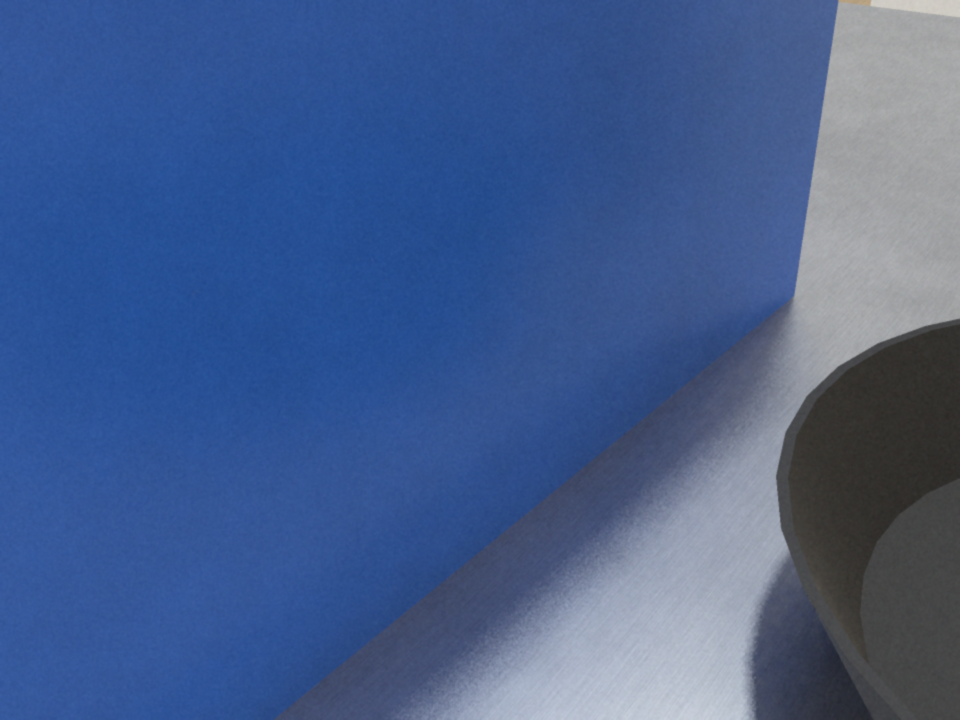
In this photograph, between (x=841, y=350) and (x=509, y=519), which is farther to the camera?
(x=841, y=350)

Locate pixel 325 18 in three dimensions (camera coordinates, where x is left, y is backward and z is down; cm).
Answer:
(3.0, -21.3, -6.6)

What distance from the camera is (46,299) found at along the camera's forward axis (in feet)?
0.607

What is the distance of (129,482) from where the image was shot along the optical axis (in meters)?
0.212

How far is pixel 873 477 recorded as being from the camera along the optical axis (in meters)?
0.325

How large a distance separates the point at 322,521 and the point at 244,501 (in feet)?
0.093

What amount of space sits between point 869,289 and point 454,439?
0.249m

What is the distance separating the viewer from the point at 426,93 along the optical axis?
9.56 inches

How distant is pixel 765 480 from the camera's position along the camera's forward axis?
1.160 feet

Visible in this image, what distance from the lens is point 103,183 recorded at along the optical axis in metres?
0.186

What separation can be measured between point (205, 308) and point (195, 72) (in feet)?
0.148

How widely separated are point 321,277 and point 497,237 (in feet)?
0.202

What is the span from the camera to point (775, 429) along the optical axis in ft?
1.241

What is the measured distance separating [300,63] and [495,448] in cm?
13.7

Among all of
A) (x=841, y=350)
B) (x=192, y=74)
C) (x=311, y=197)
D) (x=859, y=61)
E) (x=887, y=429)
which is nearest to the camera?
(x=192, y=74)

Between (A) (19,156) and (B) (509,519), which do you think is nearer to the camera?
(A) (19,156)

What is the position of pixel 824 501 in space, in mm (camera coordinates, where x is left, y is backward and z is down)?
(-94, -299, 38)

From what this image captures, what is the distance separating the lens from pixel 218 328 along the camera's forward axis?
0.217 m

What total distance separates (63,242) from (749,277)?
11.48 inches

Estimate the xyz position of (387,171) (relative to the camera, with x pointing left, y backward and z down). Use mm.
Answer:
(20, -241, -41)

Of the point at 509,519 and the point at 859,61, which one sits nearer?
the point at 509,519

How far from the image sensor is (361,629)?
0.290 metres

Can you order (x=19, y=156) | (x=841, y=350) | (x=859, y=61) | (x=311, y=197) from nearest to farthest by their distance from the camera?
1. (x=19, y=156)
2. (x=311, y=197)
3. (x=841, y=350)
4. (x=859, y=61)
